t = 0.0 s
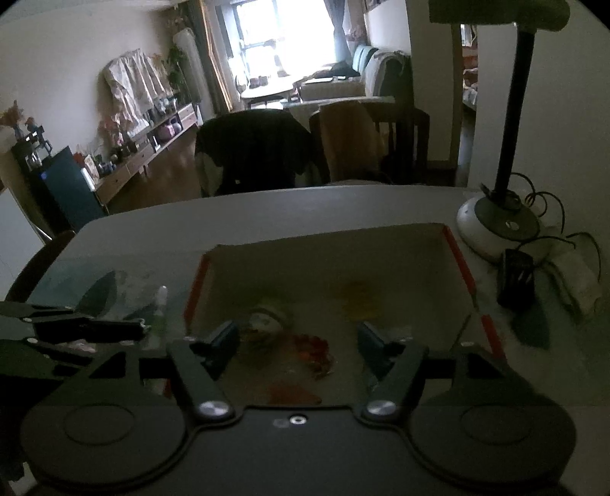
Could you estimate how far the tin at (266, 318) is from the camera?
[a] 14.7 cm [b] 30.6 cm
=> b
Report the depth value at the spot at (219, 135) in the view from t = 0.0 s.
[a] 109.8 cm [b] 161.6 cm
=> a
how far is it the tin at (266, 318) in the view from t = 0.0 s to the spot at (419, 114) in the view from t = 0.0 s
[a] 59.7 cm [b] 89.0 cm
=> b
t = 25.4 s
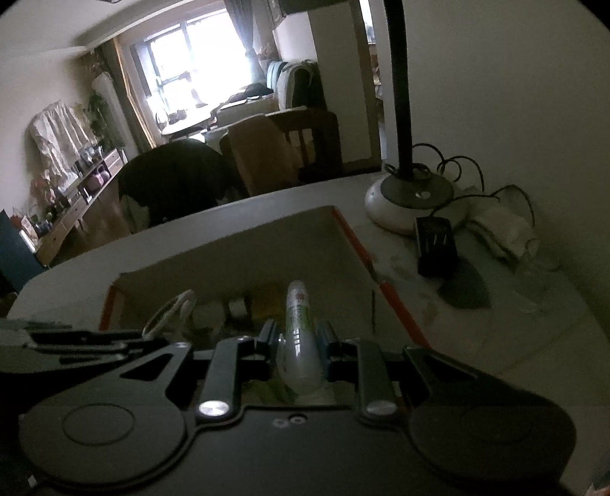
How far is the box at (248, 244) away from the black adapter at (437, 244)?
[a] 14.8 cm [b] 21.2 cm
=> b
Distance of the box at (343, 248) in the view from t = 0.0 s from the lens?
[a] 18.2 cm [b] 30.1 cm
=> b
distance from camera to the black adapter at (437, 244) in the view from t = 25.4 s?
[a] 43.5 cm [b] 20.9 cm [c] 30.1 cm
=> c
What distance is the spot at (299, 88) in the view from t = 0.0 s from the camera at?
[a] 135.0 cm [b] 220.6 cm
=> b
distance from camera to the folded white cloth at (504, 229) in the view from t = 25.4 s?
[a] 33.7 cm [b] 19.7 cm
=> a
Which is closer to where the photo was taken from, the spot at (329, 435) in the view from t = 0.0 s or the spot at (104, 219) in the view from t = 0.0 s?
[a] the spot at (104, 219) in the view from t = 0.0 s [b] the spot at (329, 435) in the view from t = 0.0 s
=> b
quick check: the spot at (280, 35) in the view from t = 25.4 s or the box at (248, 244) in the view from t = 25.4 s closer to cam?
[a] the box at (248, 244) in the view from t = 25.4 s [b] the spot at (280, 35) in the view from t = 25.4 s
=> a
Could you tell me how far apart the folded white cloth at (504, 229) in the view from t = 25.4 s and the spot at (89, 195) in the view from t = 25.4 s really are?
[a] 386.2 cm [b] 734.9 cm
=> a
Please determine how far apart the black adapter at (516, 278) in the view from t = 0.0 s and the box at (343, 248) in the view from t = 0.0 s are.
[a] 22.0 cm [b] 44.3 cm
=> a
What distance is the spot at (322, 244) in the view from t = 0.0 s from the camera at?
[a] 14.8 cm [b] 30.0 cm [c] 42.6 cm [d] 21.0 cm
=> b
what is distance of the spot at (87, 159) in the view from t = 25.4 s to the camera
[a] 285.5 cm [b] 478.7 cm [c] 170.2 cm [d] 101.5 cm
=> a
